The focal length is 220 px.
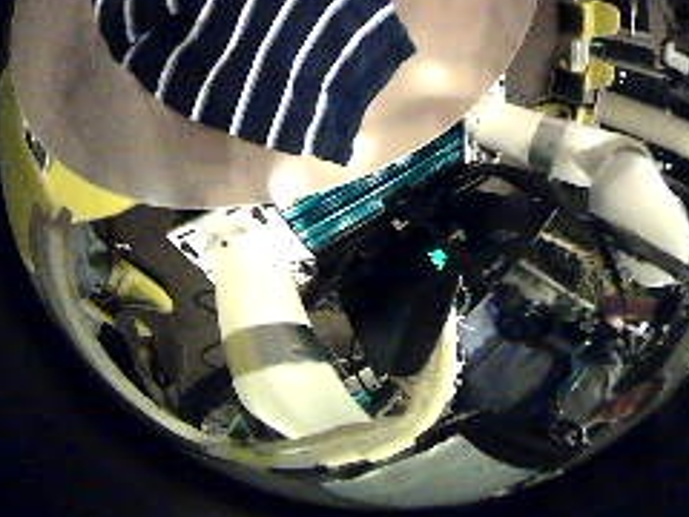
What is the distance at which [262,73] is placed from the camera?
104 millimetres

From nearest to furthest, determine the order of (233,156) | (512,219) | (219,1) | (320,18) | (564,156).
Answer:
(219,1) < (320,18) < (233,156) < (564,156) < (512,219)

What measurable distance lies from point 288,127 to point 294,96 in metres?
0.023

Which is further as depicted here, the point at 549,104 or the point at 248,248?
the point at 549,104

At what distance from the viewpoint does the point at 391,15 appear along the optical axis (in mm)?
81

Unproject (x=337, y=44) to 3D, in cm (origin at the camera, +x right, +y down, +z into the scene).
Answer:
(-1.3, -13.7, 9.8)

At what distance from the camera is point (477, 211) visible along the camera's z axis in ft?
1.225

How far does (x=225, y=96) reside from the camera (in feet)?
0.353

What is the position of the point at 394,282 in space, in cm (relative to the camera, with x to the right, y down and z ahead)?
(7.5, 4.1, 36.7)

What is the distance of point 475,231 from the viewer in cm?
35.1

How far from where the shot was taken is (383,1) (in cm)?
7.1

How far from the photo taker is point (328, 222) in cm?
32.5

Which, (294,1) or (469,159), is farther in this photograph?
(469,159)

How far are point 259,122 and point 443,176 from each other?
1.128ft

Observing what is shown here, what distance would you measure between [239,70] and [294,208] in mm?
194

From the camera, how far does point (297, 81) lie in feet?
0.376

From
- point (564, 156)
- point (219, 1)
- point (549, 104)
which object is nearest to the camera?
point (219, 1)

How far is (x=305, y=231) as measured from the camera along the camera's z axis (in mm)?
321

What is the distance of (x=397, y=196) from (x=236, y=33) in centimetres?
31.4

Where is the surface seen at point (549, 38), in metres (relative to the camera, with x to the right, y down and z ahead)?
(2.207, -1.888, 0.770)

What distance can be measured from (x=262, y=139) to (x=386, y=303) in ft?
0.939

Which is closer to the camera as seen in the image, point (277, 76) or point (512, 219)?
point (277, 76)
